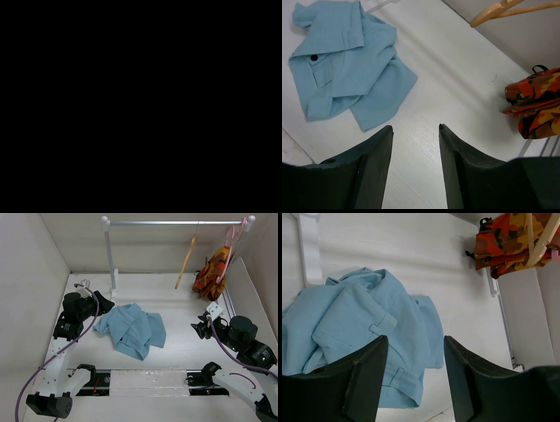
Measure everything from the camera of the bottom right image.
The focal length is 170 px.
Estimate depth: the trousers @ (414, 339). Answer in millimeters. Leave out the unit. 414
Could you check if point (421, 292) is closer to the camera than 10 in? Nope.
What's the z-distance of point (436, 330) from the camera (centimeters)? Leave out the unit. 50.6
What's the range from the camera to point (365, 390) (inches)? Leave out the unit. 3.5
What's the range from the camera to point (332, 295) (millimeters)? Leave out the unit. 305
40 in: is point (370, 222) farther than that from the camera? Nope.
